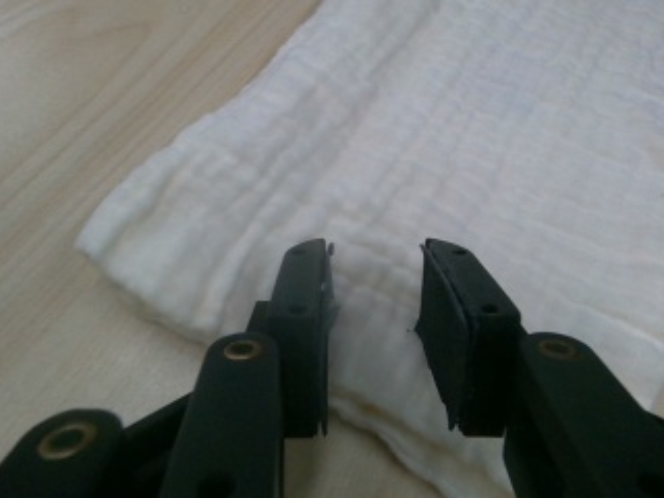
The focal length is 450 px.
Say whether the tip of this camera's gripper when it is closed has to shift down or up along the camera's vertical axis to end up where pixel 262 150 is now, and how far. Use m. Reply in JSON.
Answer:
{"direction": "up", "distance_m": 0.035}

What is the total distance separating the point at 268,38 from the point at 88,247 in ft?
0.32

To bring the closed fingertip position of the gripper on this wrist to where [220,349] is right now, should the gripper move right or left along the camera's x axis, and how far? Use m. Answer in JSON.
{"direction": "left", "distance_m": 0.026}

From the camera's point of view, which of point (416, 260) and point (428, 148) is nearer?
point (416, 260)

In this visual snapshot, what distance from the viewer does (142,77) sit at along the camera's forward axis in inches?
5.51

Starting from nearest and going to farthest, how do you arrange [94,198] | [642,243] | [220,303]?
[220,303] → [94,198] → [642,243]

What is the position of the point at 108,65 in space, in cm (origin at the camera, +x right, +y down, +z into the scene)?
(-7.0, -5.7, 14.0)

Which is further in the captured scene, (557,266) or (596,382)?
(557,266)

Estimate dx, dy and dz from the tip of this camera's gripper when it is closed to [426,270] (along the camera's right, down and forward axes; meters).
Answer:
(0.010, -0.003, -0.021)

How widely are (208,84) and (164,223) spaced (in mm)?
65

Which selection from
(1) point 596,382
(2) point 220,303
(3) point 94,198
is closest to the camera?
(1) point 596,382

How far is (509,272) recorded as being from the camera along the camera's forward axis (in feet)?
0.39

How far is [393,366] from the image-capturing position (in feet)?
0.31

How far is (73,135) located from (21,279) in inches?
1.72

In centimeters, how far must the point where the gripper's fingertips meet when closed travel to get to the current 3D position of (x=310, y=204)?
2.6

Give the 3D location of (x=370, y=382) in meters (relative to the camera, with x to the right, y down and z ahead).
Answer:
(0.008, 0.030, 0.099)

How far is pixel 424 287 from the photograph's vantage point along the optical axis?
93 mm

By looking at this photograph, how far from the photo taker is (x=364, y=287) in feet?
0.33

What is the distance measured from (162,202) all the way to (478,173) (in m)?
0.10

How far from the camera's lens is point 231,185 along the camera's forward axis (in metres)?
0.12

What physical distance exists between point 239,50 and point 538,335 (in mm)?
131

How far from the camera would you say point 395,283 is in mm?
101

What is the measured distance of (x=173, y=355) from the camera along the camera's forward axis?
0.11 meters

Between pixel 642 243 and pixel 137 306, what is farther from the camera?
pixel 642 243

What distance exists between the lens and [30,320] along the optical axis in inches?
4.08

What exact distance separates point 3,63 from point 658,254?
0.685ft

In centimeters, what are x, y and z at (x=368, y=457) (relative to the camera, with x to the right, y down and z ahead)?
(0.8, 4.8, 10.4)
